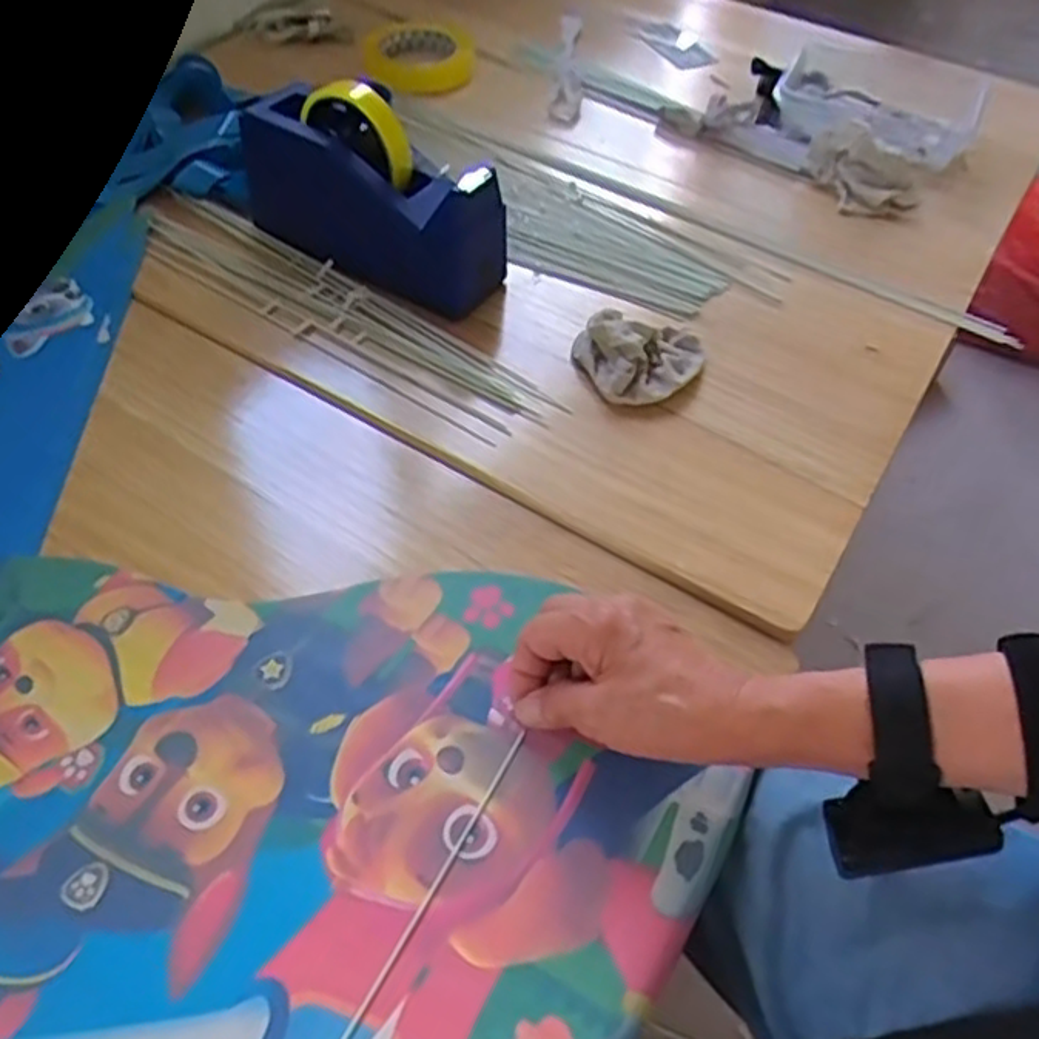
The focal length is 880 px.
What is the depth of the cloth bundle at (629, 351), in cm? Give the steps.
Endpoints: (571, 357), (704, 357)
Physical size ≈ 9.5 cm
Apparent size = 704 − 571 = 133 px
Depth = focal length × physical size / apparent size = 880 × 9.5 / 133 = 62.9 cm
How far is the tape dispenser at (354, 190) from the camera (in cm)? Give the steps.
Endpoints: (241, 141), (506, 259)
Physical size ≈ 21.3 cm
Apparent size = √((506 − 241)² + (259 − 141)²) = 290 px
Depth = focal length × physical size / apparent size = 880 × 21.3 / 290 = 64.6 cm
